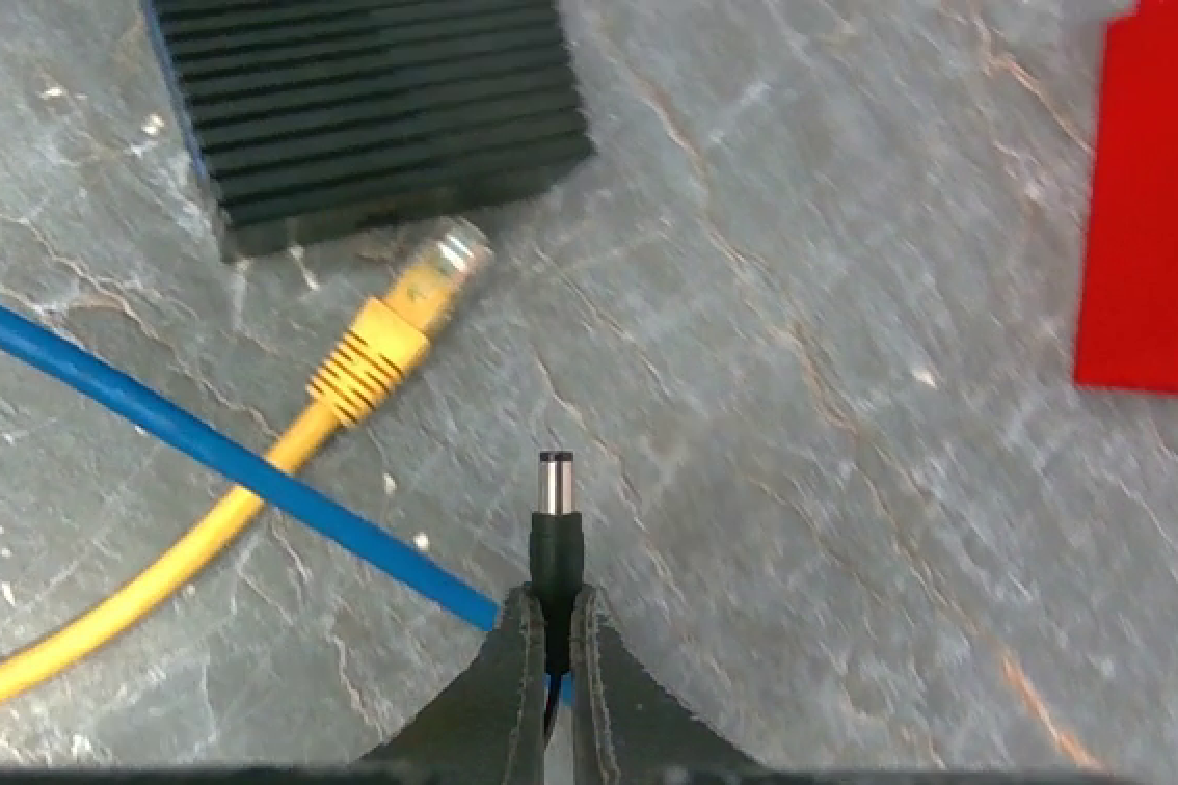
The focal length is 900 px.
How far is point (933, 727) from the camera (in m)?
0.24
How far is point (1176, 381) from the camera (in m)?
0.22
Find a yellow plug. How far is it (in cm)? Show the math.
Position in the image: (395, 327)
Opposite edges: (334, 410), (473, 226)
Apparent span = √((473 - 334)² + (410 - 226)²) = 231 px
Actual span ≈ 4.4 cm
Distance = focal length × actual span / apparent span = 900 × 4.4 / 231 = 17.1 cm
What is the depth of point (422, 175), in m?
0.15
